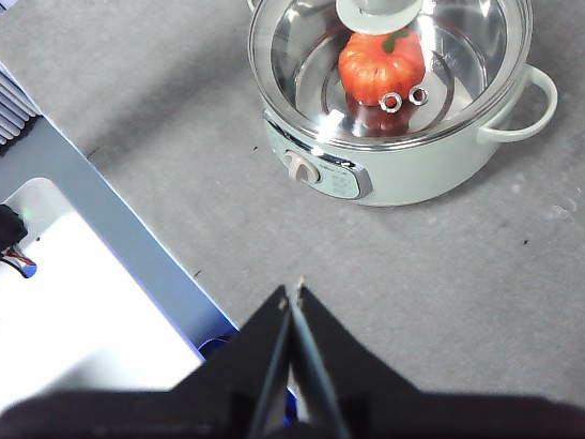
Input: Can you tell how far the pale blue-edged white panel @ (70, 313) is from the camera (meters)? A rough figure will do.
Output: 0.53
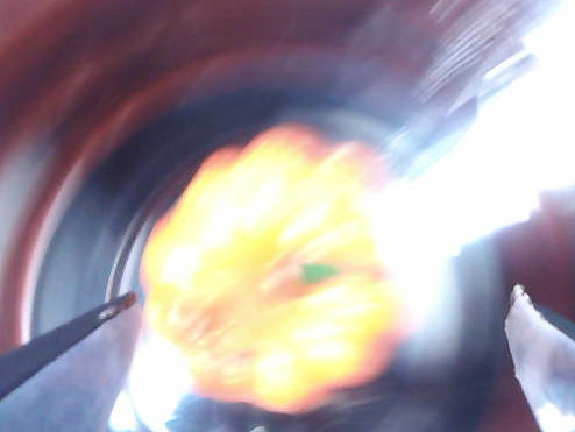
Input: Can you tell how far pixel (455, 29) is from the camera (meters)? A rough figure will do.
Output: 0.17
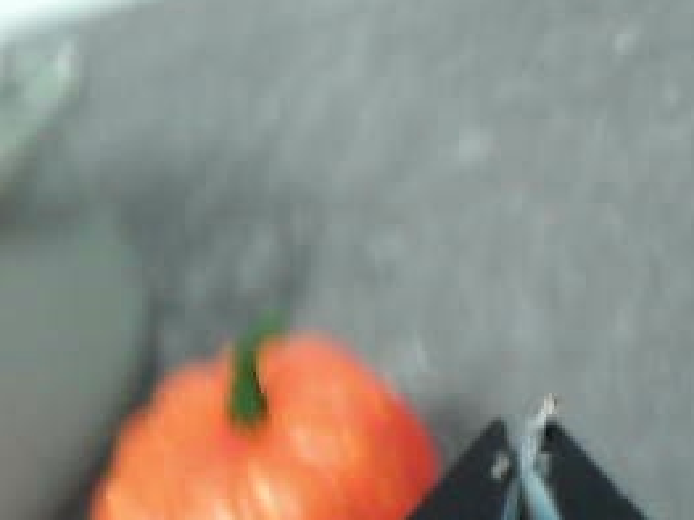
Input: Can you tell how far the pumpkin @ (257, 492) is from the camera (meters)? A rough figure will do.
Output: 0.28
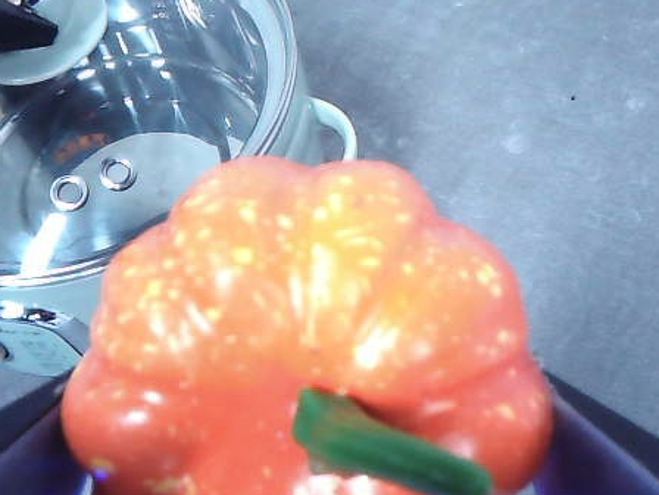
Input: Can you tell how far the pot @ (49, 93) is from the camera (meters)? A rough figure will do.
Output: 0.43
